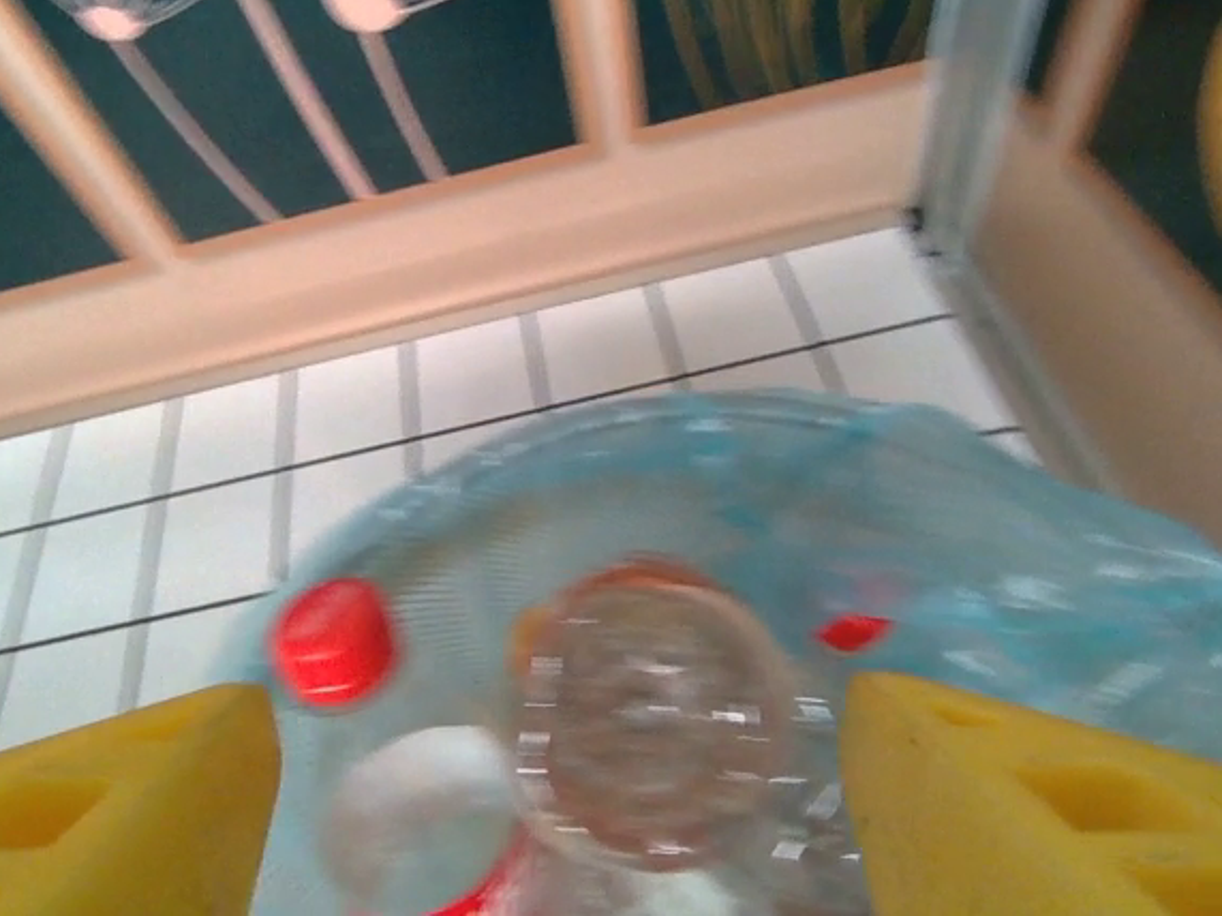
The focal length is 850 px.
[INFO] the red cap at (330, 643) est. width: 3 cm.
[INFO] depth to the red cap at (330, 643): 21 cm.
